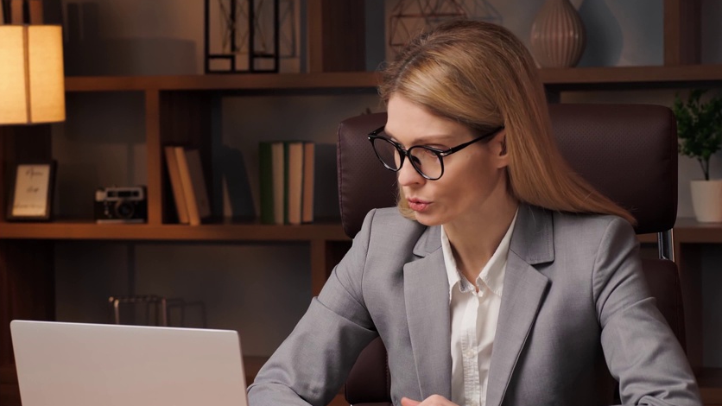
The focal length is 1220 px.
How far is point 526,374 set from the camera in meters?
1.71

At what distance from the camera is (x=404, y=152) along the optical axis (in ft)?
5.45

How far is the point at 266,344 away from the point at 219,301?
193 mm

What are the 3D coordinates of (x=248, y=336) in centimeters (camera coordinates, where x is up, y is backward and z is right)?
(-40, -368, -34)

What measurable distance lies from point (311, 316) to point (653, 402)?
530 millimetres

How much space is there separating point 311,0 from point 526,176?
1.65 meters

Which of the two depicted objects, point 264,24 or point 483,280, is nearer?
point 483,280

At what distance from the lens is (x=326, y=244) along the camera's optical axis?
3.27m

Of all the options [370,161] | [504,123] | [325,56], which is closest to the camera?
[504,123]

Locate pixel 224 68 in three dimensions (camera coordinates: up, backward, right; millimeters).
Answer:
(387, -3517, -392)

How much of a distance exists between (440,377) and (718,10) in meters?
1.91

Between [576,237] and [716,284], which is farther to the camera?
[716,284]

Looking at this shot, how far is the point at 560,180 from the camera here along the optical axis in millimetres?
1745

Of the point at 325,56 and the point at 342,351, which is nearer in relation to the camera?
the point at 342,351

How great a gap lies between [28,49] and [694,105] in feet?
5.59

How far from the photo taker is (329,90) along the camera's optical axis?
139 inches

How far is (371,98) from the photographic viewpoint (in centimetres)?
351

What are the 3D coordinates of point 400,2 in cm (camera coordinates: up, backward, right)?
(55, -338, 11)

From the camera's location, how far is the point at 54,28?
3.21 meters

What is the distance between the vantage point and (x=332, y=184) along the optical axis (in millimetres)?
3555

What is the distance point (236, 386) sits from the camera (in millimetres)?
1190

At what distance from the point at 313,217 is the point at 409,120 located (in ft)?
6.21

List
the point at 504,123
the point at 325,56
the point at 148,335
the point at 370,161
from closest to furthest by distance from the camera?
the point at 148,335, the point at 504,123, the point at 370,161, the point at 325,56
